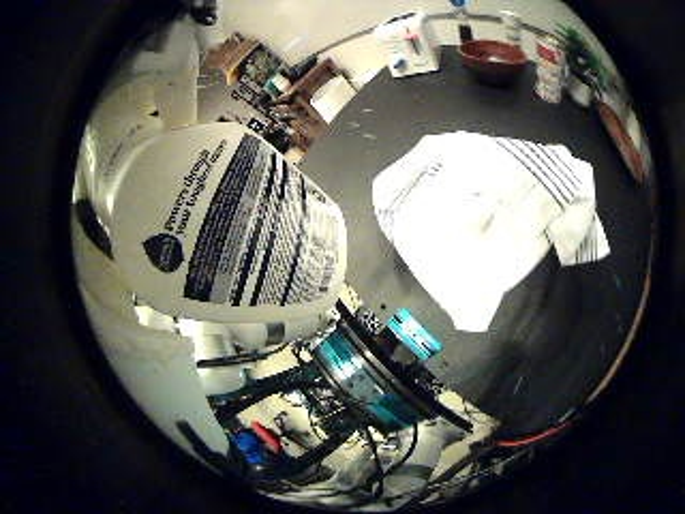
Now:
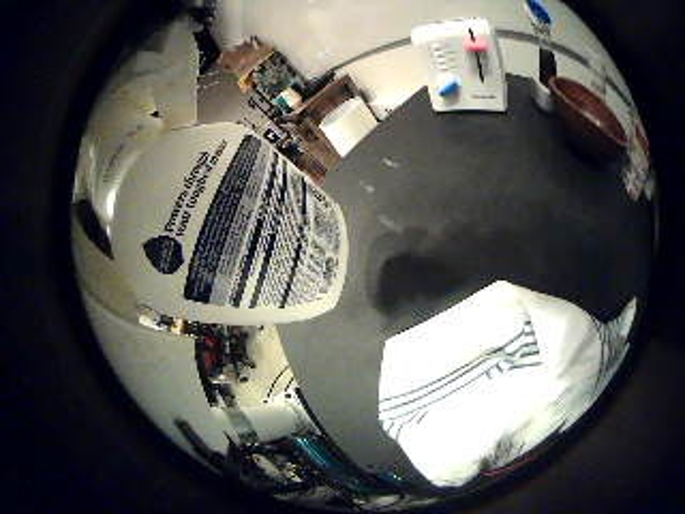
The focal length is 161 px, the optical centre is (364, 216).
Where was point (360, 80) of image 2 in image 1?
[341, 61]
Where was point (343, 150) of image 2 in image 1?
[329, 119]
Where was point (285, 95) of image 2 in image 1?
[274, 80]
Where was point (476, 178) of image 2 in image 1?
[413, 107]
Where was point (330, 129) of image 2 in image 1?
[319, 104]
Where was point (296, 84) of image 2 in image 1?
[283, 70]
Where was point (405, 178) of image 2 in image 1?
[376, 115]
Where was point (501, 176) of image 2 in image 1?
[427, 103]
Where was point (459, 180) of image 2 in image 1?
[404, 109]
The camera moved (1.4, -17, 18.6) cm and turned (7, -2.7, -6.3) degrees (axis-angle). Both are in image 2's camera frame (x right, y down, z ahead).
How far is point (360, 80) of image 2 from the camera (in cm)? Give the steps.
Same point in image 1: (341, 61)
Lens distortion: too large to triangulate
Depth ≈ 86.6 cm
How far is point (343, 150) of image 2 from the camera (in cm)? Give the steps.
Same point in image 1: (329, 119)
Lens distortion: too large to triangulate
Depth ≈ 89.3 cm
